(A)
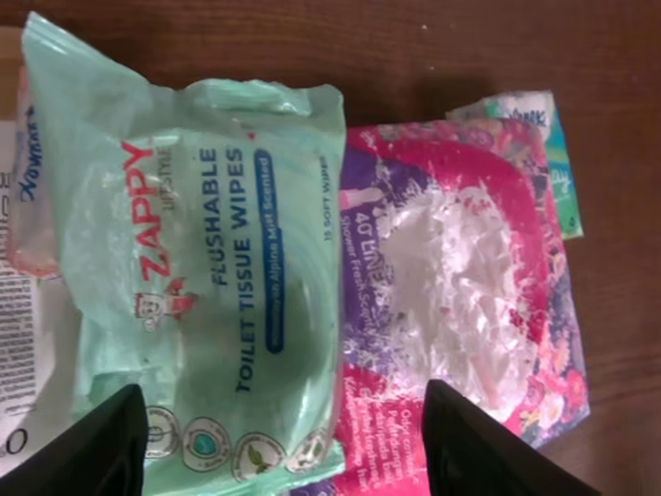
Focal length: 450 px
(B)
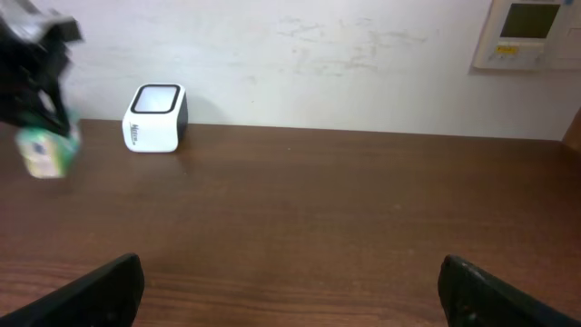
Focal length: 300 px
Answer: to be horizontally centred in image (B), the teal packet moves right.
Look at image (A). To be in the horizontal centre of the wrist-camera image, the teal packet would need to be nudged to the right.
